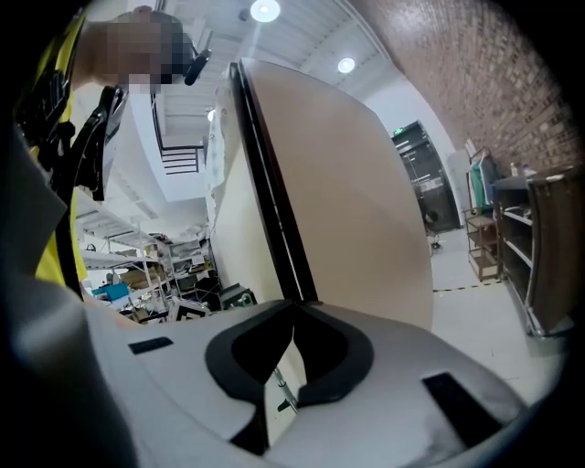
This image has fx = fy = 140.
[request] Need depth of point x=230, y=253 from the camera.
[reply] about 63 centimeters
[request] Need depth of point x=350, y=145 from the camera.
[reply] about 39 centimeters
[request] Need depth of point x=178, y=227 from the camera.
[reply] about 285 centimeters
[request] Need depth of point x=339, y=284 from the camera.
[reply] about 27 centimeters
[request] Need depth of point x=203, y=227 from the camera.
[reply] about 315 centimeters
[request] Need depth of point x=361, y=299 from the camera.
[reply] about 29 centimeters
